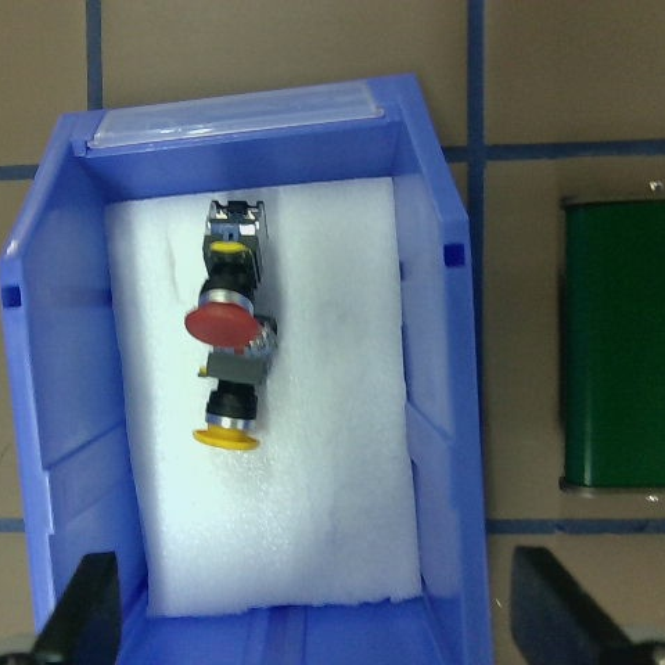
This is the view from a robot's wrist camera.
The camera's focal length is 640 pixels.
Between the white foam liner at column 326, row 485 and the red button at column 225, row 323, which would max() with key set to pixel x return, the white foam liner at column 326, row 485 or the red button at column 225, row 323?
The white foam liner
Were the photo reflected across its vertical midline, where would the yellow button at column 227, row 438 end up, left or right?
Right
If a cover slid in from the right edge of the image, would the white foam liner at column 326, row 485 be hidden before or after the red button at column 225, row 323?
Before
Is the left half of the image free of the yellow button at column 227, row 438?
No
